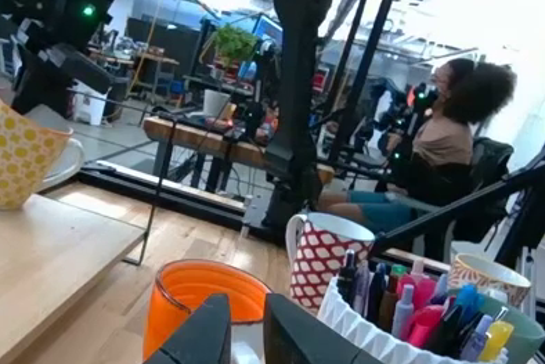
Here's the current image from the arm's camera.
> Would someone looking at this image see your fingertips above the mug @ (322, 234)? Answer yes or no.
no
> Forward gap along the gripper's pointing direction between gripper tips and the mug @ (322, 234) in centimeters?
39.7
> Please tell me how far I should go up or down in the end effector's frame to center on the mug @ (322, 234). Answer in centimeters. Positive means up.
-12.1
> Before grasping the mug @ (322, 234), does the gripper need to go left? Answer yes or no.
no
